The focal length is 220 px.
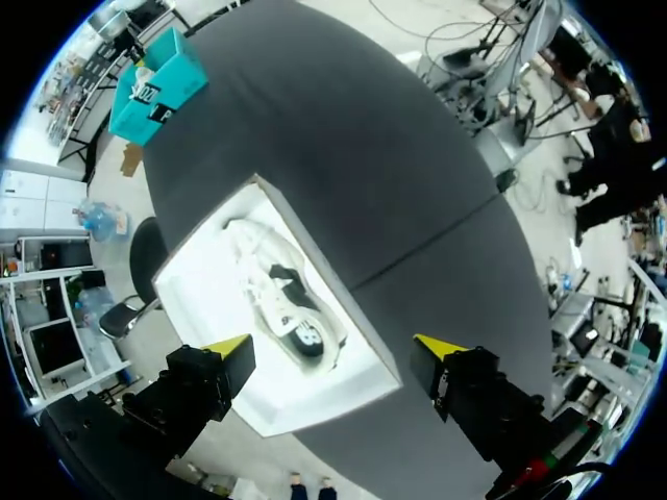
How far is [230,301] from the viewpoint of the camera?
39.0cm

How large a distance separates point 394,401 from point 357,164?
478 mm

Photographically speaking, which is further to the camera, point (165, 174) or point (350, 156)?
point (165, 174)

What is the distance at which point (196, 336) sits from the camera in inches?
13.81

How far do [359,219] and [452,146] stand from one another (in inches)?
9.77

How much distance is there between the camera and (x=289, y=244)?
371mm

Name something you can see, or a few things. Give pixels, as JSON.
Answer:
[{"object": "white box", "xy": [313, 251]}]

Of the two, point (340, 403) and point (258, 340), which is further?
point (258, 340)

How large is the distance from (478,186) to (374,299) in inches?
11.89

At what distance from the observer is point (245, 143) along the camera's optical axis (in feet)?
1.275

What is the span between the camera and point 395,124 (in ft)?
1.187

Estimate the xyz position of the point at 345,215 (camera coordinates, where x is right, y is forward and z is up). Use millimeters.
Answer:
(19, 376, 70)

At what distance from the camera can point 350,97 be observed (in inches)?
14.45

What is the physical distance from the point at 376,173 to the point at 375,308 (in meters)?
0.240

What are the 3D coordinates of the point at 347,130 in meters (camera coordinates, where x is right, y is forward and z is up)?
(0.025, 0.370, 0.237)

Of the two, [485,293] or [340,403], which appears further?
[485,293]

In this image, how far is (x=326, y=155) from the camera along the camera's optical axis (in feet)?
1.231

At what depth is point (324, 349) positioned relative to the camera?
0.300m
